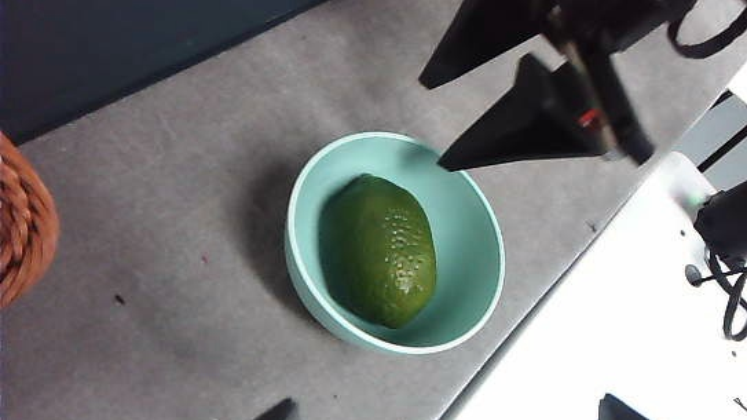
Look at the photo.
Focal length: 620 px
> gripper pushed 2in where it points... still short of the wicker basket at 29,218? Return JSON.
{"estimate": true}
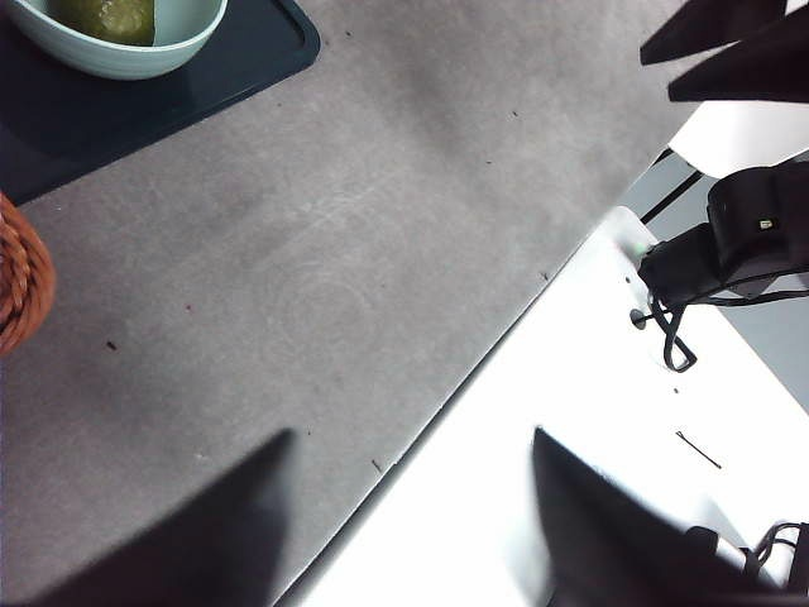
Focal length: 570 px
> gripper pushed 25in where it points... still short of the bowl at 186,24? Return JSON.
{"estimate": false}
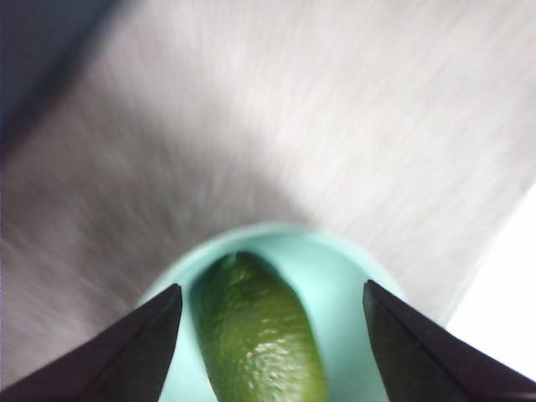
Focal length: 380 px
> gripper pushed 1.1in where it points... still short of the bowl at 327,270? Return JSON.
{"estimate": true}
